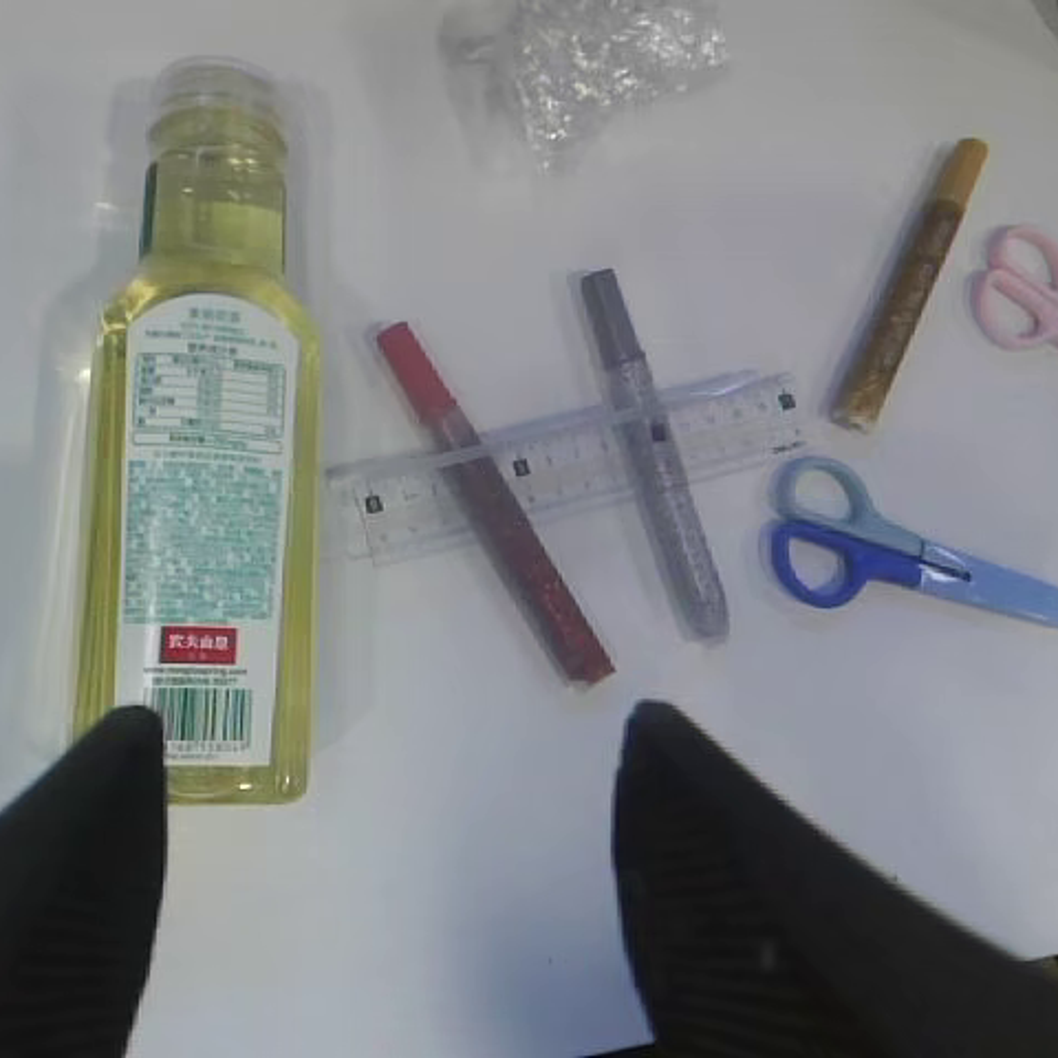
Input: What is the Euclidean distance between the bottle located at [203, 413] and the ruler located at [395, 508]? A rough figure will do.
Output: That's roughly 8 cm.
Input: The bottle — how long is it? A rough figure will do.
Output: Roughly 20 cm.
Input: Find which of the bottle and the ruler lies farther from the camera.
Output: That would be the ruler.
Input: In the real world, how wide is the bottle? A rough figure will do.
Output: Looks like 6 cm.
